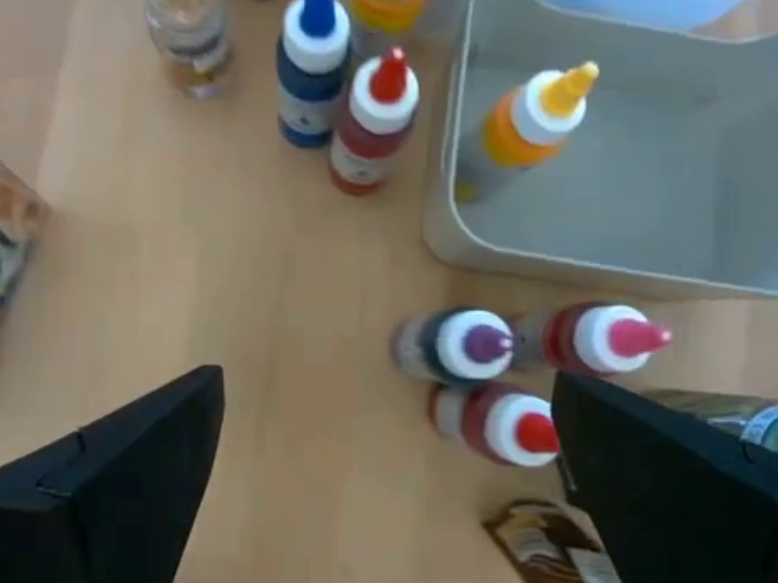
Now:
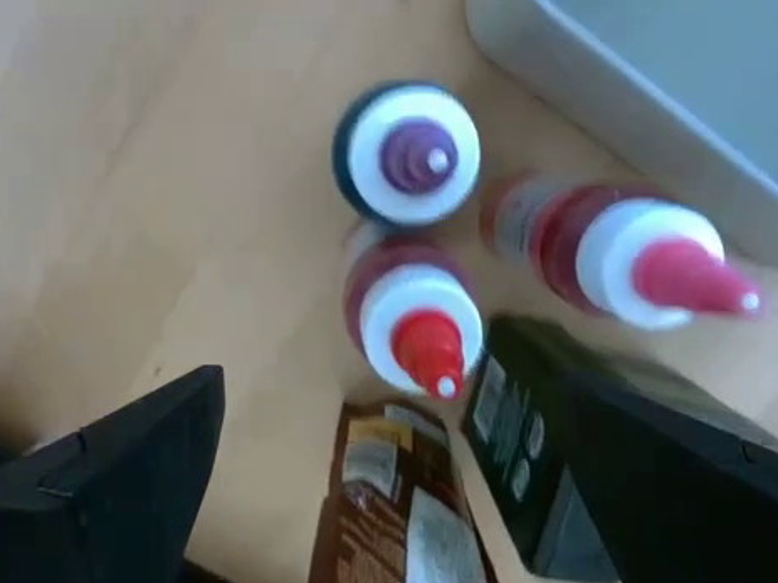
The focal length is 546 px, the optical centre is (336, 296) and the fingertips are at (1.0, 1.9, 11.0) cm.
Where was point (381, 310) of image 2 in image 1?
[503, 427]
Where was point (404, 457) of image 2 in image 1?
[547, 532]
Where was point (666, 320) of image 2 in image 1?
[640, 361]
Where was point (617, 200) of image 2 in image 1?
[580, 315]
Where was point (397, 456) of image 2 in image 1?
[543, 533]
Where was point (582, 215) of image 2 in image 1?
[567, 330]
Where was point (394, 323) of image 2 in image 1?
[514, 430]
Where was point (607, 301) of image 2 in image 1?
[607, 366]
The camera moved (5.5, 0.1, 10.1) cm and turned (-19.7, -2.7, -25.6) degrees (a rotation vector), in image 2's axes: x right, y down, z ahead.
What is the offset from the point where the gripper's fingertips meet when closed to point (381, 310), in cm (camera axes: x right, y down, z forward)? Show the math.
Same point in image 1: (503, 427)
Lens distortion: small
Without the rotation = (503, 427) rotated by (19.7, 2.7, 25.6) degrees = (492, 306)
Shift in x = 492 - 381 = 111 px
Pixels from centre = 492 - 336 = 156 px
Depth = (focal length * move right - pixels from centre * move ahead) / shift = (546 * 5.5 - 156 * 10.1) / 111 = (3003 - 1575.6) / 111 = 1427.4 / 111 = 12.9 cm
Right of the camera = (x - centre x) * depth / focal length = (381 - 336) * 12.9 / 546 = 1.1 cm
Down from the camera = (y - centre y) * depth / focal length = (310 - 296) * 12.9 / 546 = 0.3 cm
Offset = (right, down, depth) - fingertips = (1.1, 0.3, 12.9) - (1.0, 1.9, 11.0) = (0.1, -1.6, 1.9) cm
Would the fingertips close on that exact spot? no
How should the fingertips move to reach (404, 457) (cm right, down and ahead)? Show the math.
Same point in image 1: (547, 532)
Lens distortion: small
Without the rotation = (547, 532) rotated by (19.7, 2.7, 25.6) degrees = (479, 404)
Shift in x = 479 - 404 = 75 px
Pixels from centre = 479 - 336 = 143 px
Depth = (focal length * move right - pixels from centre * move ahead) / shift = (546 * 5.5 - 143 * 10.1) / 75 = (3003 - 1444.3) / 75 = 1558.7 / 75 = 20.8 cm
Right of the camera = (x - centre x) * depth / focal length = (404 - 336) * 20.8 / 546 = 2.6 cm
Down from the camera = (y - centre y) * depth / focal length = (457 - 296) * 20.8 / 546 = 6.1 cm
Offset = (right, down, depth) - fingertips = (2.6, 6.1, 20.8) - (1.0, 1.9, 11.0) = (1.6, 4.2, 9.8) cm
Would the fingertips close on that exact spot? no
